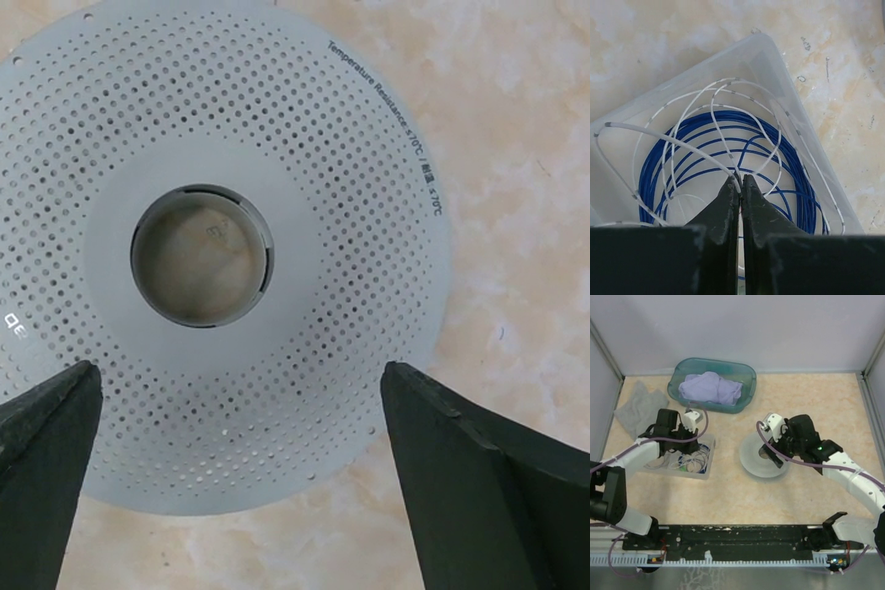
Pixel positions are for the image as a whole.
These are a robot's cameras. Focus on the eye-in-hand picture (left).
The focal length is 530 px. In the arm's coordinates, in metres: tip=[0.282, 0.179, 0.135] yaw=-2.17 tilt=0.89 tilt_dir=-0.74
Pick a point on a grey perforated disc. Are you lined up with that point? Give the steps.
Grey perforated disc: pixel (327, 160)
Going straight down, the gripper lands at: (222, 354)
Offset right in the image ≈ 0.039 m
Offset up in the image ≈ 0.075 m
Image right, in the arm's axes = (cos(yaw), sin(yaw)) = (cos(-2.17), sin(-2.17)) = (-0.564, -0.826)
Image up, in the arm's axes = (-sin(yaw), cos(yaw)) = (0.826, -0.564)
Move = offset right · image right + offset up · image up = 0.039 · (-0.564, -0.826) + 0.075 · (0.826, -0.564) = (0.040, -0.075) m
Goal = tip + move = (0.282, 0.179) + (0.040, -0.075) = (0.322, 0.104) m
Distance to move = √(0.040² + (-0.075)²) = 0.085 m
Lined up (within 0.02 m)? 0.085 ≥ 0.02, so no
